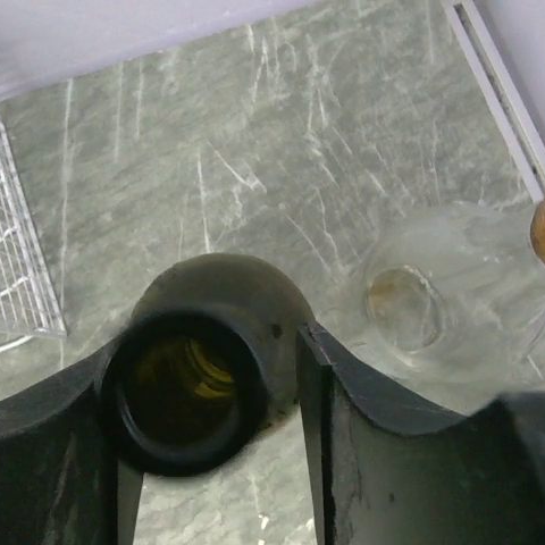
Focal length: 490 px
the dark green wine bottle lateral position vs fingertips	left by 7 millimetres
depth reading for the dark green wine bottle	125 millimetres
